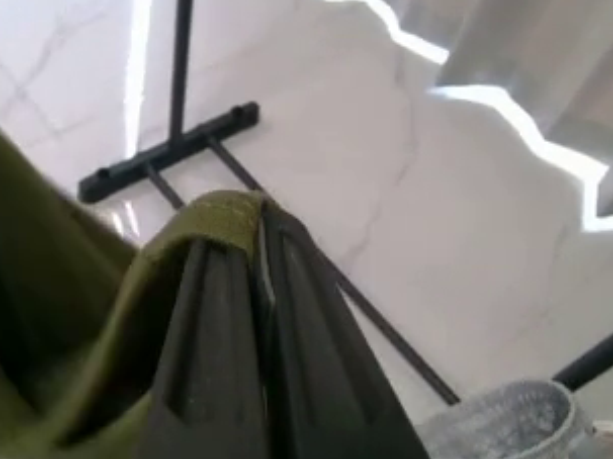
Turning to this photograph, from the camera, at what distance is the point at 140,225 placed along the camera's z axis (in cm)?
114.5

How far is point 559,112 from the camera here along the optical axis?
1.375 m

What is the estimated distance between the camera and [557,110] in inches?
54.25

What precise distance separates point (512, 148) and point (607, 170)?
0.176 meters

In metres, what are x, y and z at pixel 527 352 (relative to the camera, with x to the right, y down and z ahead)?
(0.362, 0.207, 1.165)

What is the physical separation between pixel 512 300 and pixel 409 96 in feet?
1.637

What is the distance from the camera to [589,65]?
128.9cm

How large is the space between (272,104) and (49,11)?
0.557 m

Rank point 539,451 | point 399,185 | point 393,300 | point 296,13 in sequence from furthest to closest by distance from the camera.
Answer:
1. point 296,13
2. point 399,185
3. point 393,300
4. point 539,451

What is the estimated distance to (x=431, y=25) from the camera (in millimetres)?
1501

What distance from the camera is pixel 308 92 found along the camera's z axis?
1423 millimetres

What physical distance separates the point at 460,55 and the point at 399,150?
24.6 centimetres

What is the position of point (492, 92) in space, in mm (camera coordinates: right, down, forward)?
(384, -290, 1472)

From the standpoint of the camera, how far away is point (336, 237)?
48.00 inches

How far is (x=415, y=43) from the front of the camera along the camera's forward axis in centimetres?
154.0

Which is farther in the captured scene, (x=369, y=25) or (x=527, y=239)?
(x=369, y=25)

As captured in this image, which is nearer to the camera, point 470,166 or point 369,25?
point 470,166

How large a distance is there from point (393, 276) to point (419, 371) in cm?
18.1

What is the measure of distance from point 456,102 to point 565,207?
31.2 centimetres

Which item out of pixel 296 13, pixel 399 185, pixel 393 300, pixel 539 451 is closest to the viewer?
pixel 539 451

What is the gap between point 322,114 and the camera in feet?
4.575

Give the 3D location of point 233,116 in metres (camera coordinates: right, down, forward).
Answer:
(-0.146, -0.224, 1.301)

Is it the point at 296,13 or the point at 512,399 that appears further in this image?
the point at 296,13
